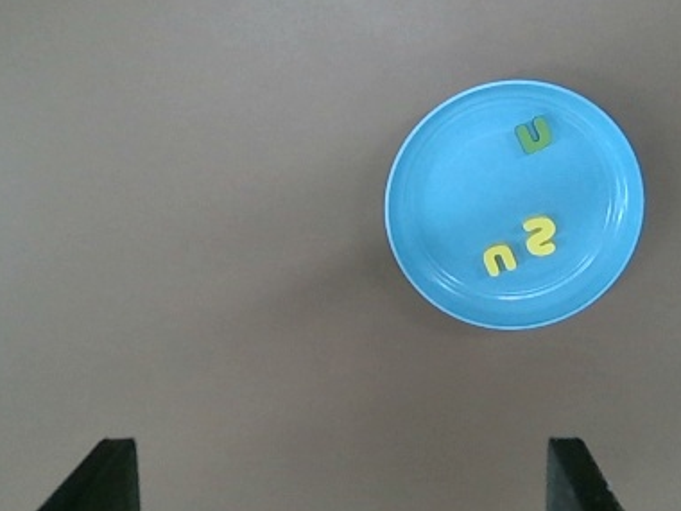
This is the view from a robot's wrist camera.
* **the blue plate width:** 196 millimetres
